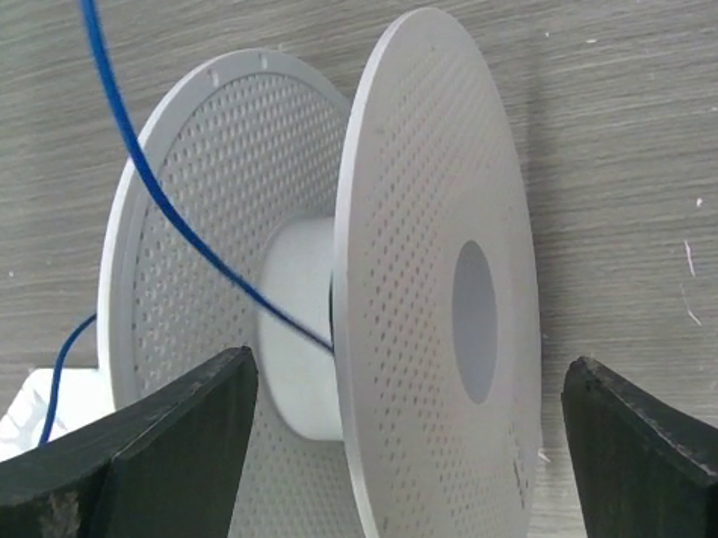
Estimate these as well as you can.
[INFO] the pale grey two-disc spool at x=242, y=132 horizontal offset from tool tip: left: 5.1 cm
[INFO] the pale grey two-disc spool at x=242, y=132 distance from viewpoint: 20.0 cm
